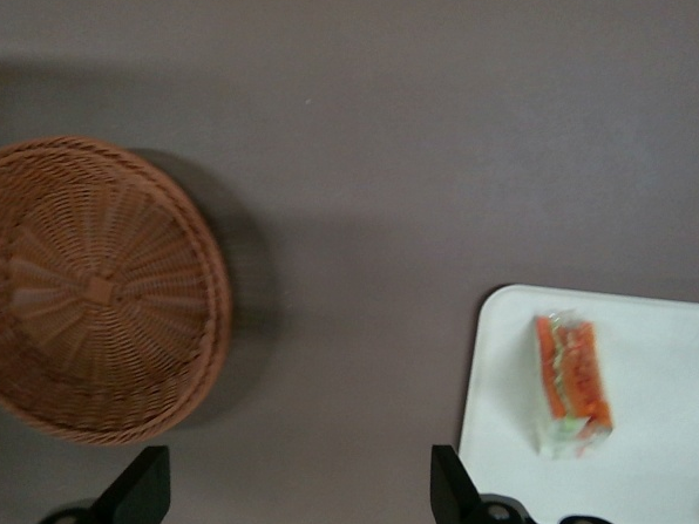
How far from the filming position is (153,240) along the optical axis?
445 mm

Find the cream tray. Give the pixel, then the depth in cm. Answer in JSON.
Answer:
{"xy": [664, 474], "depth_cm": 43.6}

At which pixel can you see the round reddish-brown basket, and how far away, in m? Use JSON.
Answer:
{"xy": [92, 286], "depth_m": 0.460}

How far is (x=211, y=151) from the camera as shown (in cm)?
44.1

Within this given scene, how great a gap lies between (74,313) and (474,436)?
1.395 feet

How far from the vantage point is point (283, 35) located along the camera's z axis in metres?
0.418

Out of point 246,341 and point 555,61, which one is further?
point 246,341

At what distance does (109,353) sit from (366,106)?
1.173ft

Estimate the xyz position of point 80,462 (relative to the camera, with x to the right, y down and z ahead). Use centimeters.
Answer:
(-30.3, 22.6, 51.5)

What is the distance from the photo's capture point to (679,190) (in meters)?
0.397

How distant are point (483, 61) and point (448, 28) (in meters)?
0.042

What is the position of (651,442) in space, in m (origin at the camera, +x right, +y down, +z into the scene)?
(0.297, 0.178, 0.433)

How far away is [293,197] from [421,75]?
0.529 feet

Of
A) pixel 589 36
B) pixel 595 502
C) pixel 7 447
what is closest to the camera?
pixel 589 36

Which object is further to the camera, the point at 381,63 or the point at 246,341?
the point at 246,341

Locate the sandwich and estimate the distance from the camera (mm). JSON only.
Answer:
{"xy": [570, 385], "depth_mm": 397}

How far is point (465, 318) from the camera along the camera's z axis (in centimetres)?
43.9

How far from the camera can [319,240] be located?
0.443 metres

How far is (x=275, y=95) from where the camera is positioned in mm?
426

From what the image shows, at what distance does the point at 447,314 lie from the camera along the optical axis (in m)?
0.440
